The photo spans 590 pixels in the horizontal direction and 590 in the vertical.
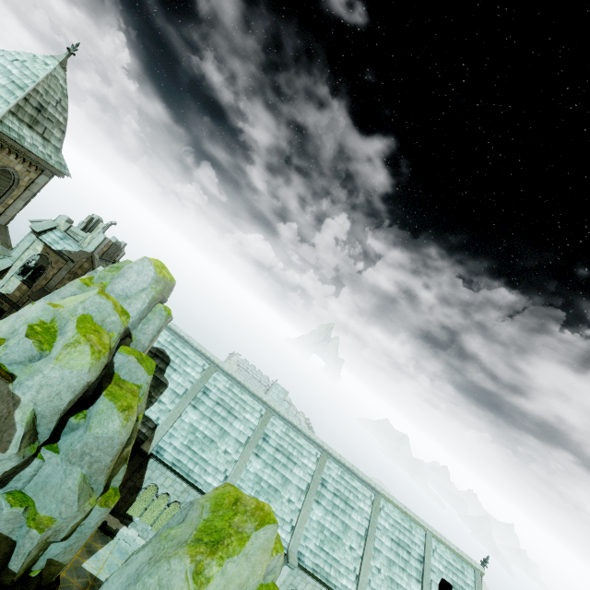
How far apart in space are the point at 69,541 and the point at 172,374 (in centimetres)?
1157

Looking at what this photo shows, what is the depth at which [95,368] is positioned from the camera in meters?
10.4

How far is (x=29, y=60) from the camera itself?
1623 cm

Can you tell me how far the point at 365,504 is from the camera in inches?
965

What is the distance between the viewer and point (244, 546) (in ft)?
34.4

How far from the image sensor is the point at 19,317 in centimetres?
1148

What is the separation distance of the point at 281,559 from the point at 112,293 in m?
14.7

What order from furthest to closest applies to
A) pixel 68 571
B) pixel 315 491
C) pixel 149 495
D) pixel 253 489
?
1. pixel 149 495
2. pixel 315 491
3. pixel 253 489
4. pixel 68 571

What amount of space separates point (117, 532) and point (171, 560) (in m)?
10.1

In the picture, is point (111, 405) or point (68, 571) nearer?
point (111, 405)

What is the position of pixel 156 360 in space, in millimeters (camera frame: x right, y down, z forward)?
(-10560, 5017, 22453)

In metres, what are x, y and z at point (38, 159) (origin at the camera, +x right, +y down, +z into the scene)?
(-15.05, -7.92, 17.30)

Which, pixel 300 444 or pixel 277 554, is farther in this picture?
pixel 300 444

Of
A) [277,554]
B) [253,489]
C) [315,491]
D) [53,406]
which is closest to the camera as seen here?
[53,406]

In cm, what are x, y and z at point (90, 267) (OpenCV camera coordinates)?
(-1957, -261, 2827)

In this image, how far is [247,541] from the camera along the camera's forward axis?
10.6 metres

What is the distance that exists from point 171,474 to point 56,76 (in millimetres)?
25150

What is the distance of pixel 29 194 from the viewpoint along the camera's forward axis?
18.6 m

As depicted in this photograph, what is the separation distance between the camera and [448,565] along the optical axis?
25.2 m

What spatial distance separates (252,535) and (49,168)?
22.7 meters

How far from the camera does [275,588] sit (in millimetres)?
12938

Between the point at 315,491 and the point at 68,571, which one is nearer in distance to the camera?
the point at 68,571

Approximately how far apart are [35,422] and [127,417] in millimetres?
2711
